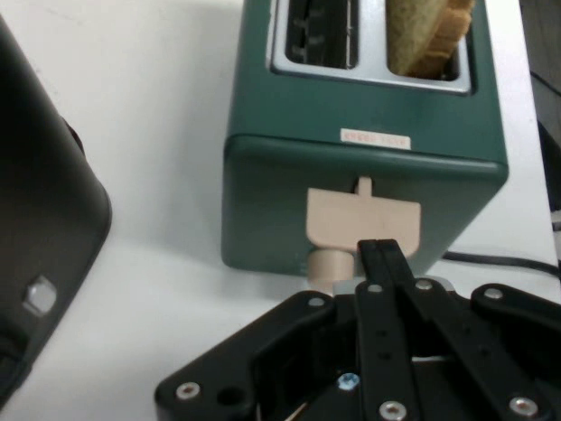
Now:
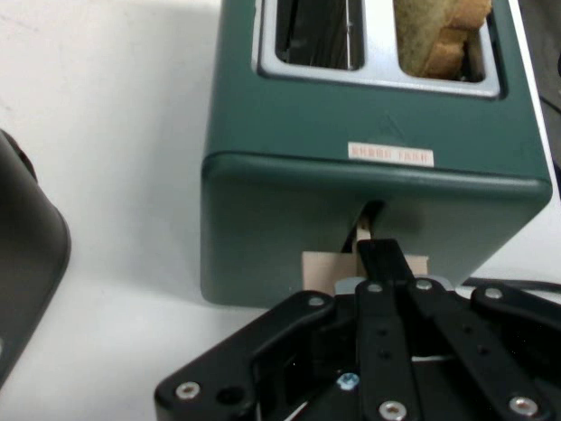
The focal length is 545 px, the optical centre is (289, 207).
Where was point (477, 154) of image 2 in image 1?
[447, 140]
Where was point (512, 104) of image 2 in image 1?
[480, 99]
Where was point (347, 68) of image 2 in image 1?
[346, 65]
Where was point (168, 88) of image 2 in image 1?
[195, 79]
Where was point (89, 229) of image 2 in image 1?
[126, 200]
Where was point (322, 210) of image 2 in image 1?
[321, 183]
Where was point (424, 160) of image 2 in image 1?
[402, 144]
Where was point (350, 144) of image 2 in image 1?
[342, 130]
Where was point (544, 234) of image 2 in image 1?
[529, 216]
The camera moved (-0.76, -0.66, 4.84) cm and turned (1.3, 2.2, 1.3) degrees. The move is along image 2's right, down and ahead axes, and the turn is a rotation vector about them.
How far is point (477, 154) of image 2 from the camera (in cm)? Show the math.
Same point in image 1: (447, 140)
Lens distortion: small
With the camera's turn undone = (447, 140) rotated by (-1.3, -2.2, -1.3) degrees = (423, 150)
Shift in x = 423 - 477 = -54 px
Pixels from centre = 423 - 289 = 134 px
Depth = (focal length · move right - pixels from centre · move ahead) / shift = (545 · (-0.76) - 134 · 4.84) / (-54) = (-414.2 - 648.56) / (-54) = -1062.76 / (-54) = 19.7 cm
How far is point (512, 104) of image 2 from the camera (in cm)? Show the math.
Same point in image 1: (480, 99)
Lens distortion: small
With the camera's turn undone = (480, 99) rotated by (-1.3, -2.2, -1.3) degrees = (454, 109)
Shift in x = 454 - 512 = -58 px
Pixels from centre = 454 - 289 = 165 px
Depth = (focal length · move right - pixels from centre · move ahead) / shift = (545 · (-0.76) - 165 · 4.84) / (-58) = (-414.2 - 798.6) / (-58) = -1212.8 / (-58) = 20.9 cm
